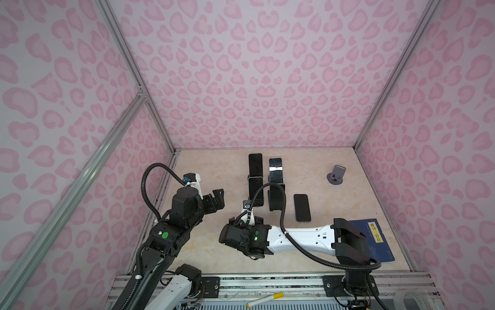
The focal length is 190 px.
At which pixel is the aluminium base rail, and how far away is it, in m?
(252, 287), 0.760 m
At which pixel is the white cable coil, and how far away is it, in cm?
(422, 296), 69.0 cm
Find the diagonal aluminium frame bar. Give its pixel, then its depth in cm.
(139, 98), 89.2 cm
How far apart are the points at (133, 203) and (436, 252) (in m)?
1.29
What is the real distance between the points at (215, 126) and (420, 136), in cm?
98.6
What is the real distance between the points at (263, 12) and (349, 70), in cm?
46.5
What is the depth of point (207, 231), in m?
0.89
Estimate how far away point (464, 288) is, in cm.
64.8
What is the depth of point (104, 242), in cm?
71.8
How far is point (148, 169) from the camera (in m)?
0.48
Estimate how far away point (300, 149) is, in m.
1.23
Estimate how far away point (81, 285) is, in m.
0.62
